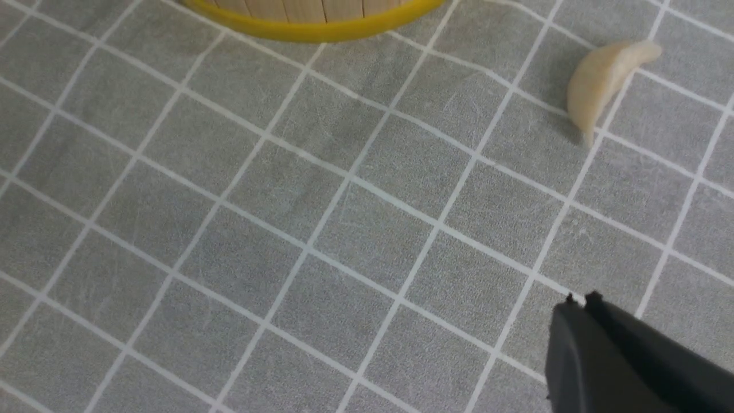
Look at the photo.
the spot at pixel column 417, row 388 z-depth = 23 cm
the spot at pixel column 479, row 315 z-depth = 24 cm
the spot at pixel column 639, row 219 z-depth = 25 cm
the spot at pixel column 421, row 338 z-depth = 24 cm
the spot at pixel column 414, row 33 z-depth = 27 cm
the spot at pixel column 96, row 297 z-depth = 24 cm
